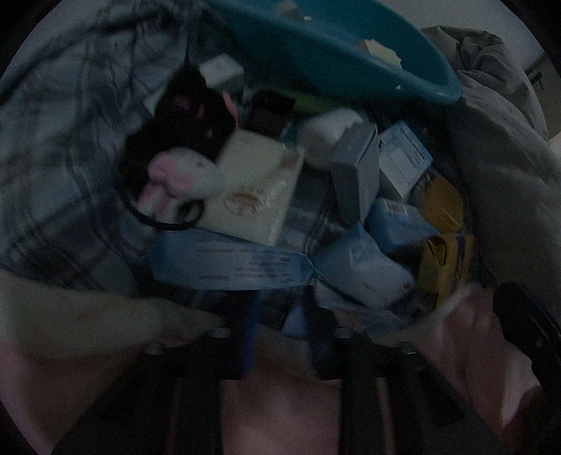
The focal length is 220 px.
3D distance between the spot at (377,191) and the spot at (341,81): 11 cm
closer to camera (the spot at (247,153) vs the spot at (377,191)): the spot at (247,153)
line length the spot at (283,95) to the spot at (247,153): 5 cm
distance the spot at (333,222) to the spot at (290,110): 9 cm
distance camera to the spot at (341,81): 15 cm
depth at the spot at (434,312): 14 cm
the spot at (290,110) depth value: 13 cm
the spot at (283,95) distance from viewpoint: 13 cm
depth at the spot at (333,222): 16 cm
